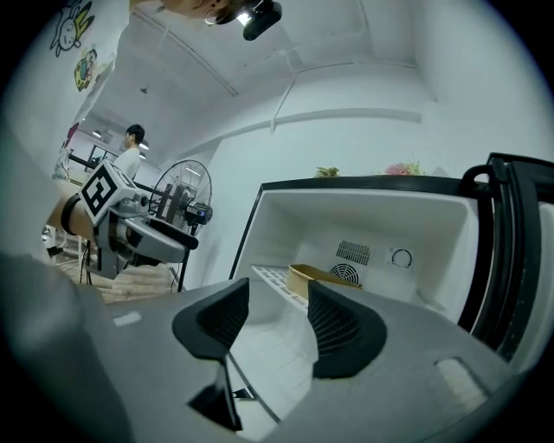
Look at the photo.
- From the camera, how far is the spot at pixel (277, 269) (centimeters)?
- Roughly 37.7 cm.
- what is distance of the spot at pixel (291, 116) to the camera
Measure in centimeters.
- Roughly 100.2 cm.
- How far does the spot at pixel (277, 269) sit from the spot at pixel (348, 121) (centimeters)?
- Roughly 108.8 cm.
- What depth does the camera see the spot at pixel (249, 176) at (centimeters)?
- Roughly 113.9 cm.
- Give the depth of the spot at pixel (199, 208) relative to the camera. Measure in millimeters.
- Roughly 850 mm.
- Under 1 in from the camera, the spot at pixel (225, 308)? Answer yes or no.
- No.
